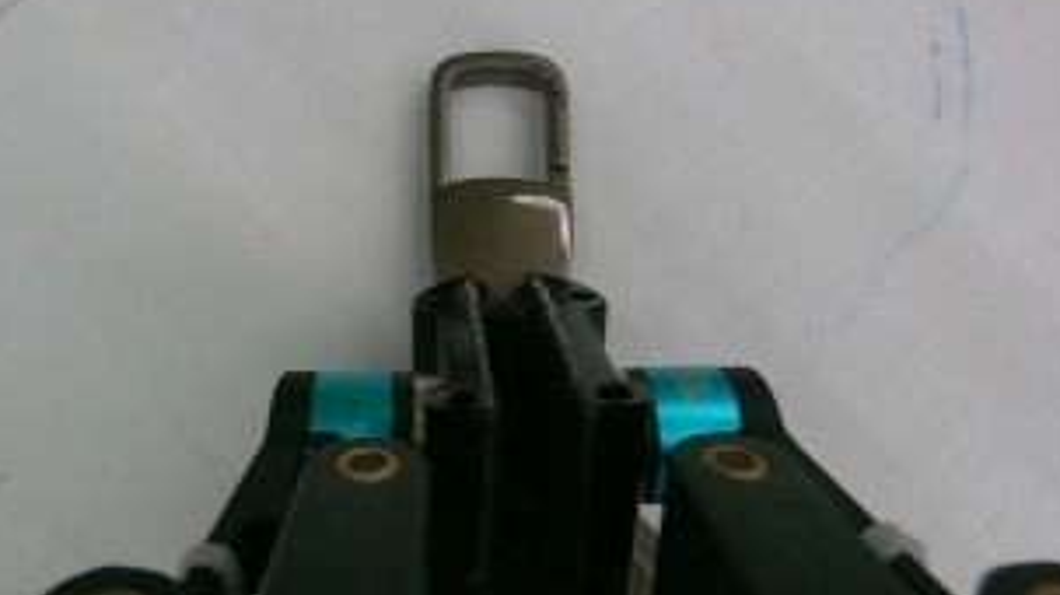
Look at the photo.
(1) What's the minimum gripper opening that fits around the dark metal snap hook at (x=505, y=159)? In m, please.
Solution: 0.02 m
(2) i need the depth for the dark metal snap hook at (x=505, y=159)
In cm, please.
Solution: 12 cm
